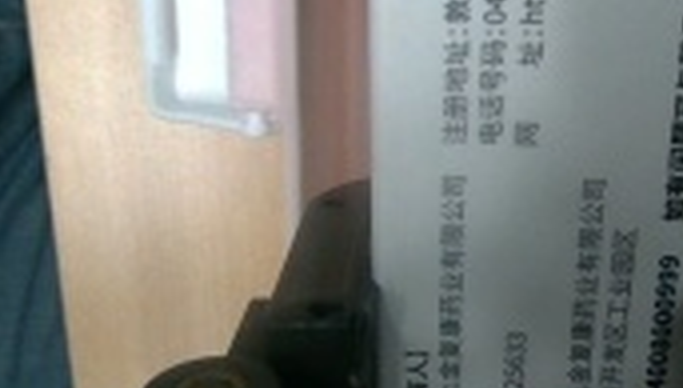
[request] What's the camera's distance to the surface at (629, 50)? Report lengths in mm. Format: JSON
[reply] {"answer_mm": 67}
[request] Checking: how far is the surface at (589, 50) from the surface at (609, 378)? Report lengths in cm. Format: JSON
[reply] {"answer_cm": 2.9}
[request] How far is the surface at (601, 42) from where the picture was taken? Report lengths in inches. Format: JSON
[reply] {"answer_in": 2.6}
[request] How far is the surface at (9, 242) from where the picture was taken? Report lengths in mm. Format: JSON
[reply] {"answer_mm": 337}
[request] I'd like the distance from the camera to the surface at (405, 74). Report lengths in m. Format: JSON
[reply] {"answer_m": 0.070}
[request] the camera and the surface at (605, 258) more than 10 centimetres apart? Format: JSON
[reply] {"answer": false}
